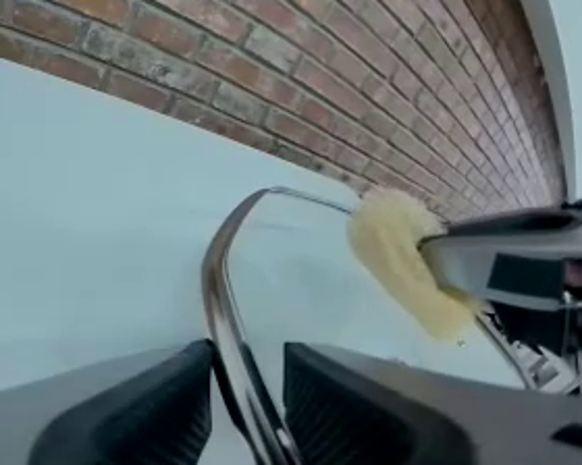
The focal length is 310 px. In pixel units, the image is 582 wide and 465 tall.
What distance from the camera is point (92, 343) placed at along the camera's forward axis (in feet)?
0.455

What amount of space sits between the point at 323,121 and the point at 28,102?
1.957 ft

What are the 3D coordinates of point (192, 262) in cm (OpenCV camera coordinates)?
(-7.4, 2.4, 23.2)

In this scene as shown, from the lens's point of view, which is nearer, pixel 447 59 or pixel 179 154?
pixel 179 154

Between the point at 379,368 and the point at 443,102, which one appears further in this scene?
the point at 443,102

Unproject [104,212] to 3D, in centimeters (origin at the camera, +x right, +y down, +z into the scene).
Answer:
(-13.8, -1.2, 20.9)

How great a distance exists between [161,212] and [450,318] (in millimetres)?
226

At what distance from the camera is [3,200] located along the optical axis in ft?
0.502

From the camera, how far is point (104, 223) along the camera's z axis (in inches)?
7.98

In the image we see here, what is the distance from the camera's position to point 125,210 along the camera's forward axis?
0.226 m

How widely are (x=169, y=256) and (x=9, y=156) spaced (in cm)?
15.0

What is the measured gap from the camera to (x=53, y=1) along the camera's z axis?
1.018ft

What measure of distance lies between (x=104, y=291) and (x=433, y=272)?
0.621 ft

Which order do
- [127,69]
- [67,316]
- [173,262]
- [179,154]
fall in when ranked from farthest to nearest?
[127,69] > [179,154] > [173,262] > [67,316]

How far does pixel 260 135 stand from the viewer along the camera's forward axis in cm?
65.5

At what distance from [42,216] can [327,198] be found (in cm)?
45.2

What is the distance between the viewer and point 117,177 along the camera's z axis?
249 mm

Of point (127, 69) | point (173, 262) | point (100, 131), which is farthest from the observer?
point (127, 69)

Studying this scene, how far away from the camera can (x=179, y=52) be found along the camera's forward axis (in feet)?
1.506

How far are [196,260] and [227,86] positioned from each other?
1.407 ft

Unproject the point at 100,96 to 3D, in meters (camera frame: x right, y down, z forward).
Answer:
(-0.252, -0.180, 0.348)

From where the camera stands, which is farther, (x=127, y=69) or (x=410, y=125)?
(x=410, y=125)

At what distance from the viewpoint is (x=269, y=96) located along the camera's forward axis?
598mm
